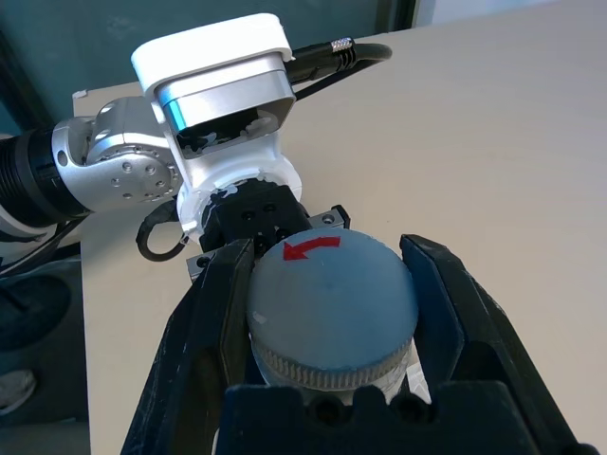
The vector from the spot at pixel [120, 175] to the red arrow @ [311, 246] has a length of one hundred fifty-one millimetres.
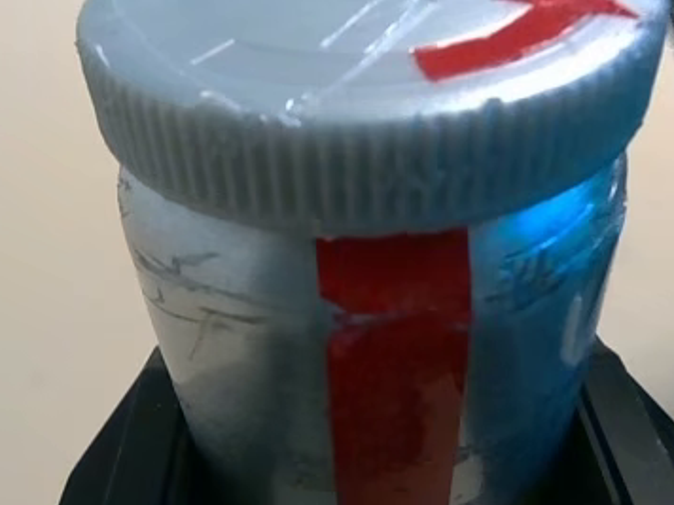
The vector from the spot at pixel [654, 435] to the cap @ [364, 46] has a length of fifty-six millimetres.
